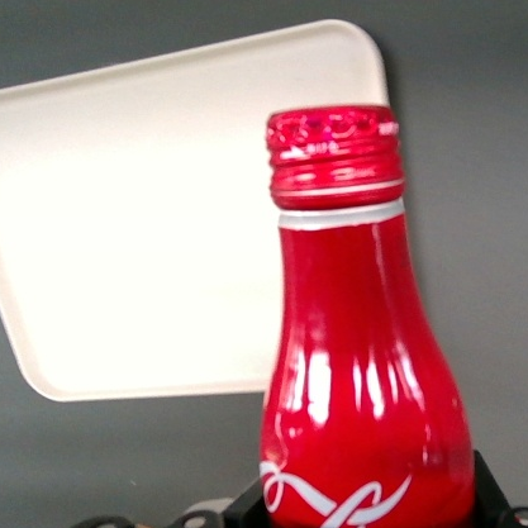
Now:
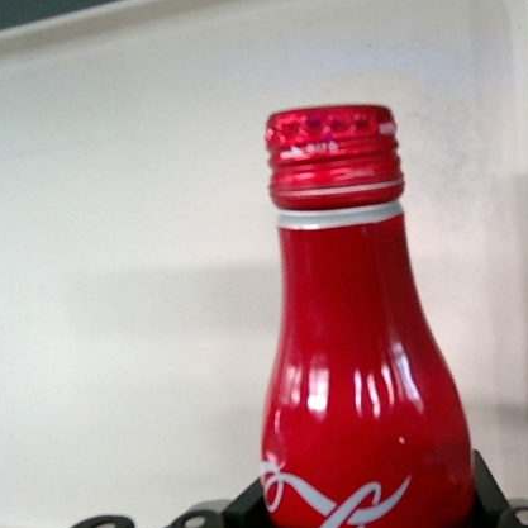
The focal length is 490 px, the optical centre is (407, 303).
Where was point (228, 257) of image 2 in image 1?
[220, 203]
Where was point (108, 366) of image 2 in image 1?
[145, 277]
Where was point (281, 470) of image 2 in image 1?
on the gripper
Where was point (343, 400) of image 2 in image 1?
moved
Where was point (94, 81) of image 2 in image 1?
[129, 97]
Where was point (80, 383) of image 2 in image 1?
[126, 290]
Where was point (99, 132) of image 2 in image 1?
[134, 129]
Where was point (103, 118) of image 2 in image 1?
[136, 120]
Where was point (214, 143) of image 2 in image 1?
[208, 134]
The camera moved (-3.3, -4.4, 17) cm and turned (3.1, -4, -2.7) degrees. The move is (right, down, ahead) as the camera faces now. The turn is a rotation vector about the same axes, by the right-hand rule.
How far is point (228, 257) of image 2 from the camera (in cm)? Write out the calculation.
In image 1: (220, 203)
Lens distortion: small
With the camera's turn undone = (220, 203) rotated by (-3.1, 4, 2.7) degrees = (264, 225)
Disparity in x = 264 - 228 = 36 px
Pixels from centre = 264 - 407 = -143 px
Depth = (focal length * move right - pixels from centre * move ahead) / disparity = (490 * (-3.3) - (-143) * 17) / 36 = (-1617 - (-2431)) / 36 = 814 / 36 = 22.6 cm
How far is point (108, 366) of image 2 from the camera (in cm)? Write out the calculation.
In image 1: (145, 277)
Lens distortion: small
With the camera's turn undone = (145, 277) rotated by (-3.1, 4, 2.7) degrees = (189, 293)
Disparity in x = 189 - 108 = 81 px
Pixels from centre = 189 - 407 = -218 px
Depth = (focal length * move right - pixels from centre * move ahead) / disparity = (490 * (-3.3) - (-218) * 17) / 81 = (-1617 - (-3706)) / 81 = 2089 / 81 = 25.8 cm
